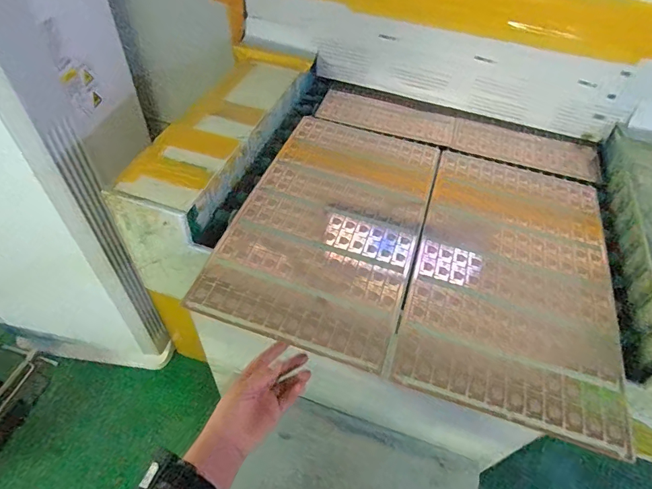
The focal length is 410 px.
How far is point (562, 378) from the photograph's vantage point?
560mm

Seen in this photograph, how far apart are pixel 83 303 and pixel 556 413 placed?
4.829 feet

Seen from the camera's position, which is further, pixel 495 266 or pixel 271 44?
pixel 271 44

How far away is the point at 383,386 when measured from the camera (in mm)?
1024

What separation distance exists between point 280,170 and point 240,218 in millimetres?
153

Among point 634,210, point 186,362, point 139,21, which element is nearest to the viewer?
point 634,210

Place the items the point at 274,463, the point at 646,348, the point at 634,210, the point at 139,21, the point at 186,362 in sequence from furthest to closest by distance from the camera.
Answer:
1. the point at 186,362
2. the point at 139,21
3. the point at 274,463
4. the point at 634,210
5. the point at 646,348

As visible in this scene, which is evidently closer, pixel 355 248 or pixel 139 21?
pixel 355 248

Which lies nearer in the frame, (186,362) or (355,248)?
(355,248)

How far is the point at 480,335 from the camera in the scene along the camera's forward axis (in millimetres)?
594

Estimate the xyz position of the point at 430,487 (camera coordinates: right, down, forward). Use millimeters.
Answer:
(234, 544, 917)

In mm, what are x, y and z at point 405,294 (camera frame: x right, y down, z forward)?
(122, 77, 632)

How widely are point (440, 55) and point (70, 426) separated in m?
1.662

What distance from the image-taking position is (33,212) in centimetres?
130.1

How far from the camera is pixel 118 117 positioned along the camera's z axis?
102.0cm

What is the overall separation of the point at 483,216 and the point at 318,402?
0.600 meters

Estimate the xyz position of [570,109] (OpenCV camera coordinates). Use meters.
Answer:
(0.542, -0.299, 0.909)

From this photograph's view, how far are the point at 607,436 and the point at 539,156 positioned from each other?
0.584 metres

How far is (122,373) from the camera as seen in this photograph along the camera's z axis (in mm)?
1533

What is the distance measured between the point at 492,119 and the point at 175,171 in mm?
738

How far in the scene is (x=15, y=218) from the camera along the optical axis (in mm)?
1271

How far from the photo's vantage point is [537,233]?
0.730m

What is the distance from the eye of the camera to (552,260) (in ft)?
2.258
